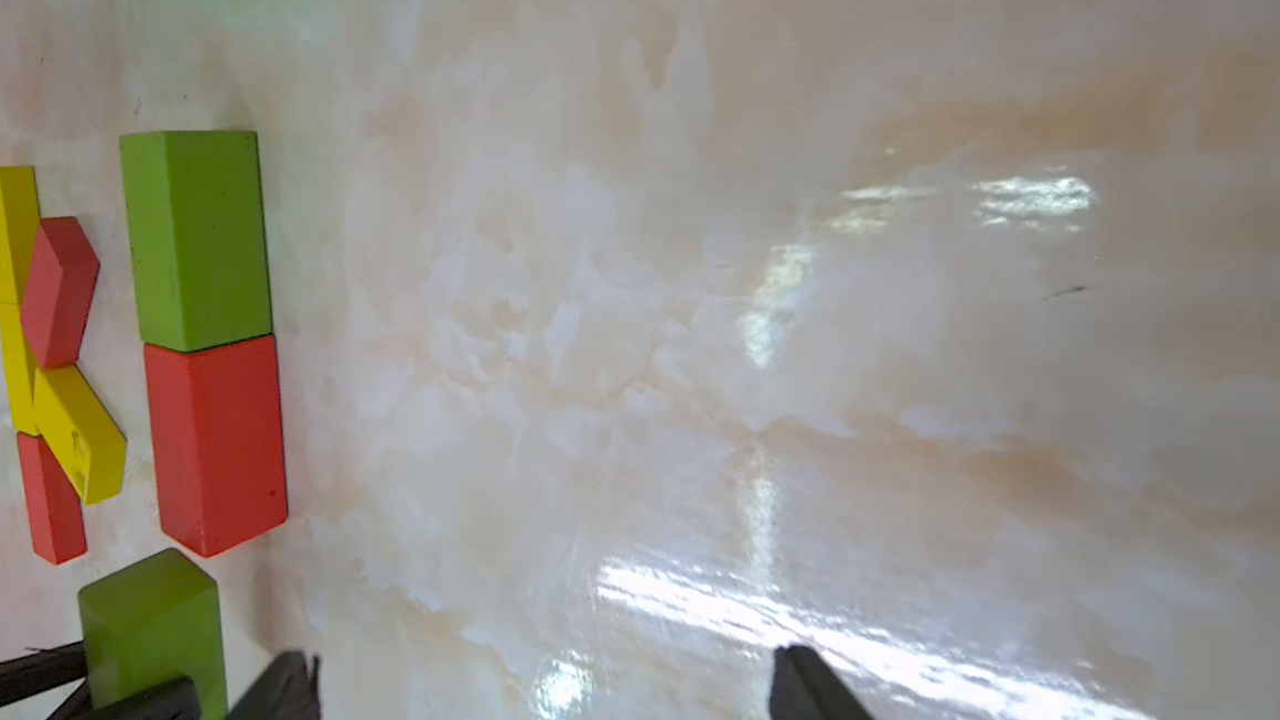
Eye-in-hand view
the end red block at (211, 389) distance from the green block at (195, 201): 5 centimetres
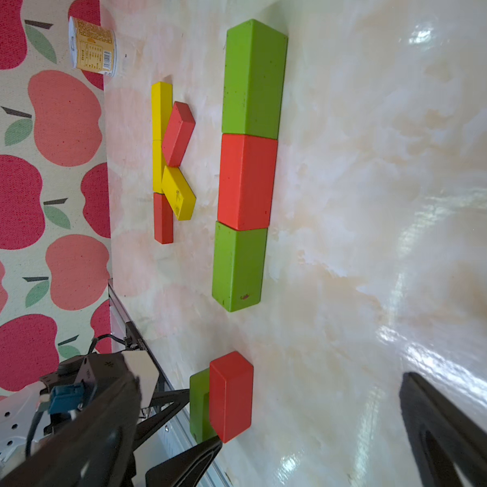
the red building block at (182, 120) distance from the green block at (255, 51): 13 centimetres
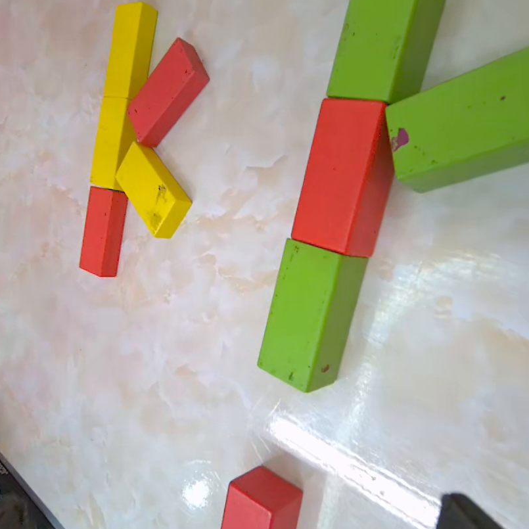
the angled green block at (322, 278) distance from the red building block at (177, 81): 16 centimetres
